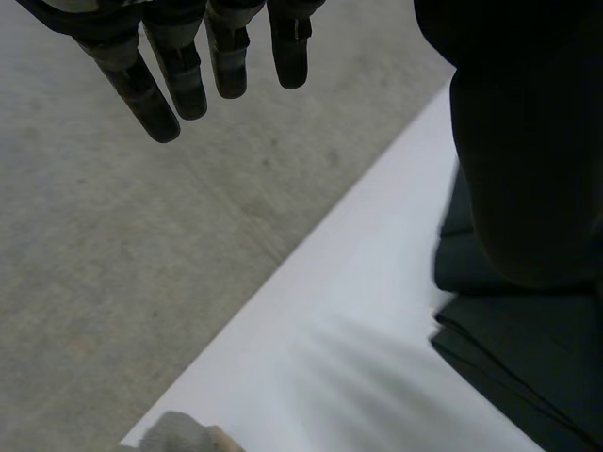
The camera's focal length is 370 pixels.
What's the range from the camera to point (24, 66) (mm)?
505 mm

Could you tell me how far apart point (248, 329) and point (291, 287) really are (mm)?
90 mm

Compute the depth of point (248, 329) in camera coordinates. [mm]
558 mm

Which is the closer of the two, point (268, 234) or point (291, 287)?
point (291, 287)

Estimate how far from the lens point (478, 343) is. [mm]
268 mm

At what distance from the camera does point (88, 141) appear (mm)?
540 mm

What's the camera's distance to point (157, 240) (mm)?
586 mm

